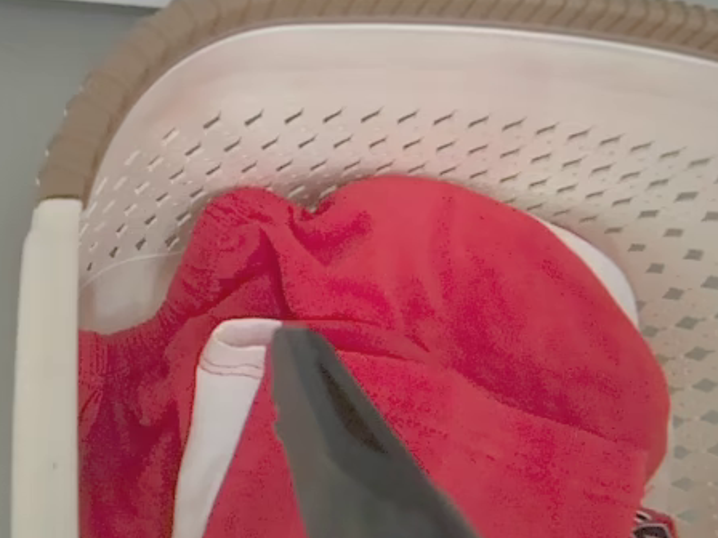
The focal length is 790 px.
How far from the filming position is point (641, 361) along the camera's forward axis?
307 millimetres

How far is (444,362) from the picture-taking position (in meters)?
0.283

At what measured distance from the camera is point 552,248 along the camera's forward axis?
0.305 metres

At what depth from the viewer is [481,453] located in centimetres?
26.0

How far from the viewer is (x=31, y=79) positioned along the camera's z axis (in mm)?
294

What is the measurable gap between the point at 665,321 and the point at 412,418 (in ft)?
0.506

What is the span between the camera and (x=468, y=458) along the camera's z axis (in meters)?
0.258

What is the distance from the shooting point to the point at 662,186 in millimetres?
318

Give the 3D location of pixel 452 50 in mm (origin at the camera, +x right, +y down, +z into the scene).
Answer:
(25, -63, 237)

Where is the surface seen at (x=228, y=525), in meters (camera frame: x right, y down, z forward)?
(-0.036, 0.073, 0.223)

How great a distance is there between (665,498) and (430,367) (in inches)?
6.20

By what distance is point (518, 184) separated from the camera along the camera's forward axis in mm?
310

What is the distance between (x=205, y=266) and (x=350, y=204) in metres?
0.053

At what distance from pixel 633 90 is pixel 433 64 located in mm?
68

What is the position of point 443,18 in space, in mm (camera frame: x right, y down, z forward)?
(22, -69, 226)

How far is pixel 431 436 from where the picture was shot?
24.9 centimetres
